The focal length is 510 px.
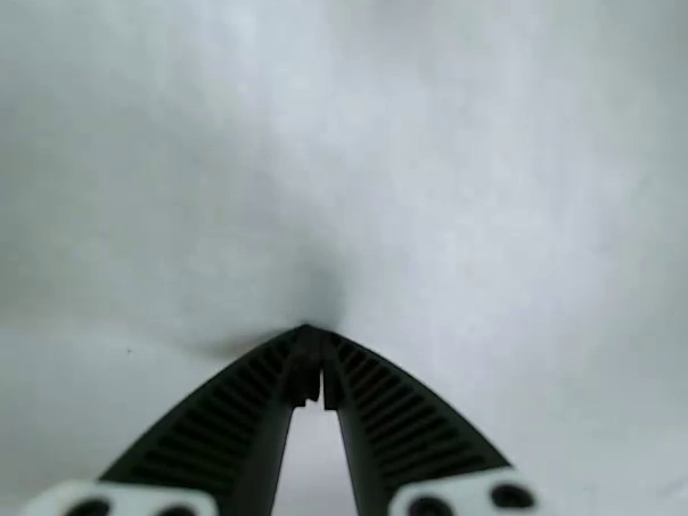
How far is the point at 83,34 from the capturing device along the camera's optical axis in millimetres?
102

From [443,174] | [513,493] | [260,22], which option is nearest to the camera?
[513,493]

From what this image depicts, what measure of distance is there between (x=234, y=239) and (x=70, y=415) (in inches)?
3.04

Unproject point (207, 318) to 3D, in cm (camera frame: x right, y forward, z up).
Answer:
(-3.7, 14.0, -1.6)

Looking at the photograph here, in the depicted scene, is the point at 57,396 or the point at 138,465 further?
the point at 57,396

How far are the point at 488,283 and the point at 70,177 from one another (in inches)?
4.33

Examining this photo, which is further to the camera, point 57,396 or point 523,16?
point 57,396

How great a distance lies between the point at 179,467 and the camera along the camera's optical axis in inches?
3.40

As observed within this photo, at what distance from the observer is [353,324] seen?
5.80 inches

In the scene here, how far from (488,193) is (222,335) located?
8.2 cm

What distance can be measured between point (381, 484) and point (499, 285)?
80 millimetres

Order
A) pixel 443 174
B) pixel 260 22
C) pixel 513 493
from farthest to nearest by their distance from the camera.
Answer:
pixel 443 174 > pixel 260 22 > pixel 513 493

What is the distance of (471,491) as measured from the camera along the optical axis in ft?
0.253

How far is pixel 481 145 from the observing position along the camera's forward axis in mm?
124

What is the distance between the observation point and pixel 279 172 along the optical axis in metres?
0.120

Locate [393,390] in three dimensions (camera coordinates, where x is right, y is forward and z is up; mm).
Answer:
(10, 105, -27)

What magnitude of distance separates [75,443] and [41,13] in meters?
0.122

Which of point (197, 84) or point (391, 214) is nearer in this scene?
point (197, 84)

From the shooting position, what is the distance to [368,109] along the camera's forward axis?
0.379 ft

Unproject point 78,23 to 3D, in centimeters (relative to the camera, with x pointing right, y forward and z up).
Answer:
(-5.2, 10.1, 4.6)

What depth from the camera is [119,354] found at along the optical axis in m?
0.144

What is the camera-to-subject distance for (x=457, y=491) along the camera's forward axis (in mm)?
77

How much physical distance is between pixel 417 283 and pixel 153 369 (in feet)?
0.260
